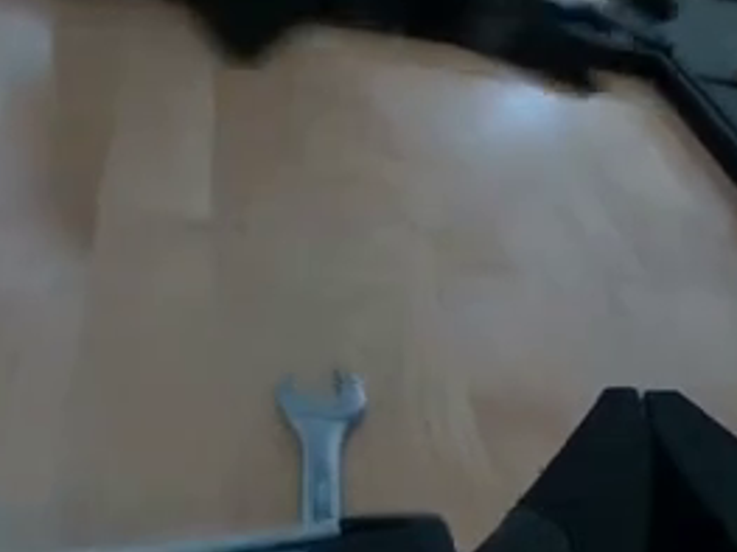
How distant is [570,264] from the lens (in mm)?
415

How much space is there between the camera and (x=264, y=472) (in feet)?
0.949

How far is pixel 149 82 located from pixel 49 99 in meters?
0.051

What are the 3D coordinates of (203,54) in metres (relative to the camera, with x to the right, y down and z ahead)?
(-0.086, -0.120, 0.515)

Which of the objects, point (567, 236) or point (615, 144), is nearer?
point (567, 236)

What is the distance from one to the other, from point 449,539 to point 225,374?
0.339 ft

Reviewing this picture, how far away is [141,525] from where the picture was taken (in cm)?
26.7

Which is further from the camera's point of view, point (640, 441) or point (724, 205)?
point (724, 205)

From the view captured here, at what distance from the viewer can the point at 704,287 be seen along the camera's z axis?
1.386 ft

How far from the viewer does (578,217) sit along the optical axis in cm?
45.4

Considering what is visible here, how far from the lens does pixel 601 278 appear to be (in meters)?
0.412

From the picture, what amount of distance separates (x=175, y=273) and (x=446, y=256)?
0.114 meters

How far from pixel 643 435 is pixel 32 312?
27.8cm

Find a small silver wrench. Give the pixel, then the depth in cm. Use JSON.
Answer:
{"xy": [320, 444], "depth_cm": 30.0}

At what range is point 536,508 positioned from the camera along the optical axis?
0.238 ft

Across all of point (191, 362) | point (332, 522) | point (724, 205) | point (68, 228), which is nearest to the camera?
point (332, 522)

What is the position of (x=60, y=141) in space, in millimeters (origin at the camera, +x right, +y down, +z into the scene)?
(-127, -57, 418)

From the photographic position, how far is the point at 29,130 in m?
0.419
